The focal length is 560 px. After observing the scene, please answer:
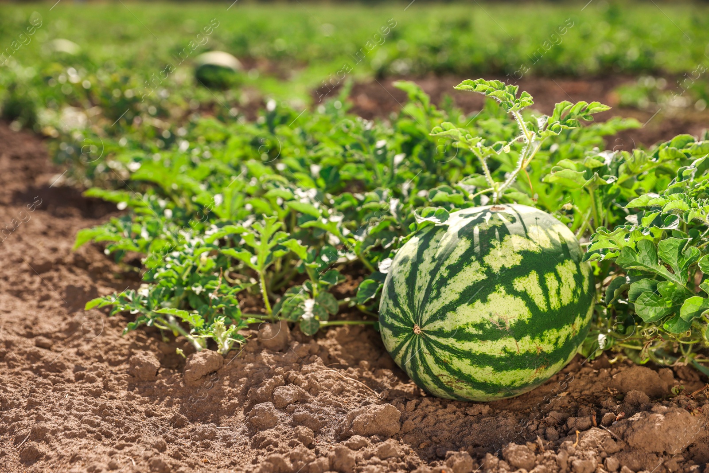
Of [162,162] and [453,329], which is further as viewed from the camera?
[162,162]

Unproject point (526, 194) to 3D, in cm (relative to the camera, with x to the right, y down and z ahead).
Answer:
(76, -19, 249)

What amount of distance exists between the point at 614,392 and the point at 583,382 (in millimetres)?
121

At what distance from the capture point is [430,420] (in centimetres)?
213

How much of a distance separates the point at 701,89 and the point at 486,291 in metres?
5.59

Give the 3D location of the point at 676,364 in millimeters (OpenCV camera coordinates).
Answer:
(1354, 538, 2350)

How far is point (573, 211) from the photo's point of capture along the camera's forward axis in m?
2.77

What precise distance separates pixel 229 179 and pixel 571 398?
218 centimetres

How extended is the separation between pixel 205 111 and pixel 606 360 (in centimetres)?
557

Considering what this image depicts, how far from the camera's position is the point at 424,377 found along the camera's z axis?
2.16 m

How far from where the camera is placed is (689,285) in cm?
212

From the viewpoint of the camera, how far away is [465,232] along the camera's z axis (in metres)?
2.14

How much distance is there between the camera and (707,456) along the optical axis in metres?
1.91

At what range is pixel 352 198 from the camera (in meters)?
2.71

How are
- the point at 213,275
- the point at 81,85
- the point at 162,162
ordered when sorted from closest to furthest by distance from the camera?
1. the point at 213,275
2. the point at 162,162
3. the point at 81,85

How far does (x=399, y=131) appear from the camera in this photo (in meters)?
3.37

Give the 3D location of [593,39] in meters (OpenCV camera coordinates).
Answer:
(4.04, -3.34, 9.47)

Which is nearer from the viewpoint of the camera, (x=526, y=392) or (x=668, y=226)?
(x=668, y=226)

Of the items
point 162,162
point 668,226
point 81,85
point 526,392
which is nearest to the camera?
point 668,226

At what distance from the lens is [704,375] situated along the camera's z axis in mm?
2363

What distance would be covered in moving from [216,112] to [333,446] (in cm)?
488

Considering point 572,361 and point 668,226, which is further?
point 572,361

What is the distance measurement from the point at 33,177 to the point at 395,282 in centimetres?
386
